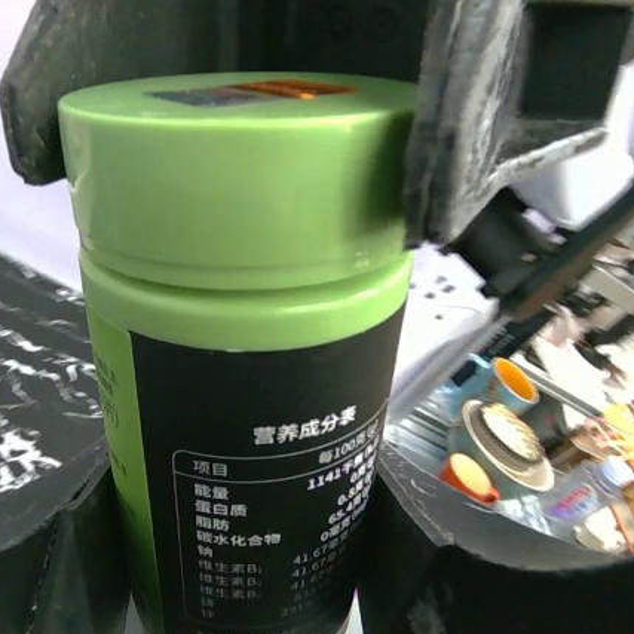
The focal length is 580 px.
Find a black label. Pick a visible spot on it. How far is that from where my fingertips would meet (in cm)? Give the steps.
Where the fingertips would meet: at (242, 436), depth ≈ 14.9 cm
Black label: at (263, 438), depth ≈ 7.9 cm
Forward = object depth - fingertip depth = 7.9 - 14.9 = -7.0 cm
Right of the fingertips ≈ 0.4 cm
Down from the fingertips ≈ -0.9 cm
Straight-line distance = √(forward² + right² + down²) = √((-7.0)² + 0.4² + (-0.9)²) = 7.1 cm
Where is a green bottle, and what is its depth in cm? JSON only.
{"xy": [245, 266], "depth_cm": 6.6}
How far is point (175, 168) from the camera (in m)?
0.061
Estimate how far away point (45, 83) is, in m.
0.078
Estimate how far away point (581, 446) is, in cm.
256.0
